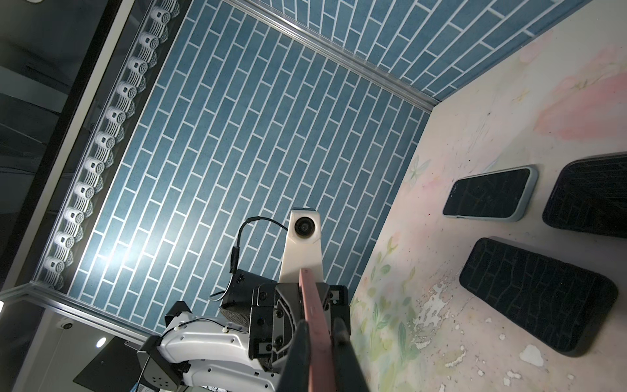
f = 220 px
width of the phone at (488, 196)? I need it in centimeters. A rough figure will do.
approximately 8cm
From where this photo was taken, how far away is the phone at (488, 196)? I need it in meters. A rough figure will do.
approximately 0.34m
